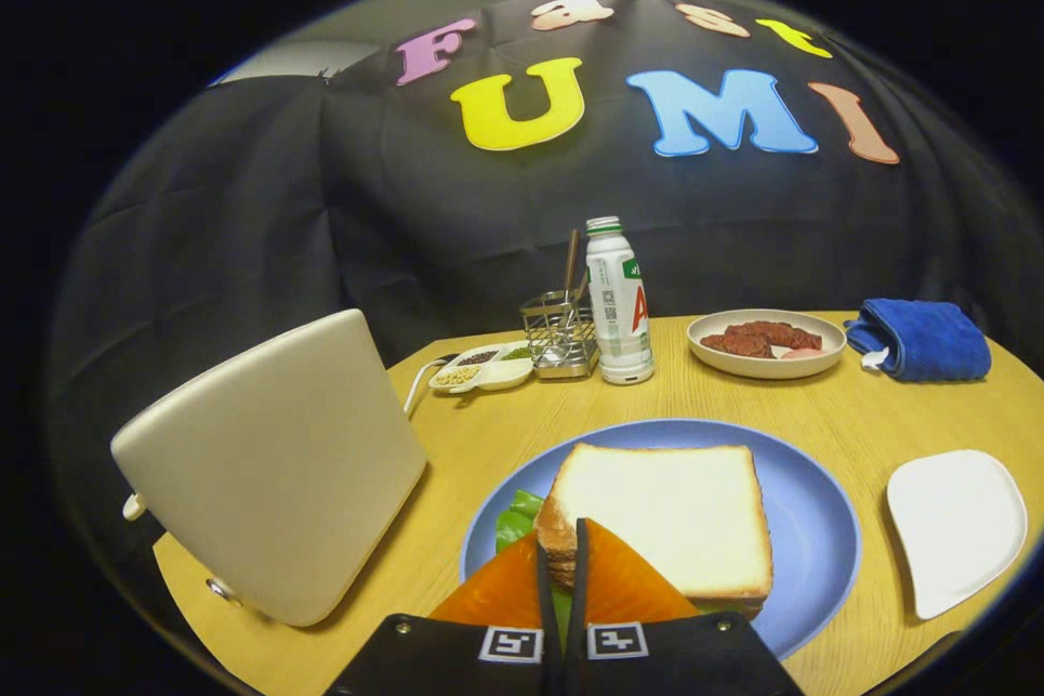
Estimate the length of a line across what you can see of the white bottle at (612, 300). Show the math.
Real size ≈ 6.0 cm
Edges: (591, 304), (645, 296)
Apparent size = sqrt((645 - 591)^2 + (304 - 296)^2) = 55 px
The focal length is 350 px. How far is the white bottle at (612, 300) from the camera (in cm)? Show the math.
Depth = focal length * real size / apparent size = 350 * 6.0 / 55 = 38.2 cm
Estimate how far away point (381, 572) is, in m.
0.19
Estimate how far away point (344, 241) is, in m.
0.79
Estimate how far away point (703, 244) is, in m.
0.61
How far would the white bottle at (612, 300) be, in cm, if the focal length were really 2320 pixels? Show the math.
Depth = focal length * real size / apparent size = 2320 * 6.0 / 55 = 253.1 cm
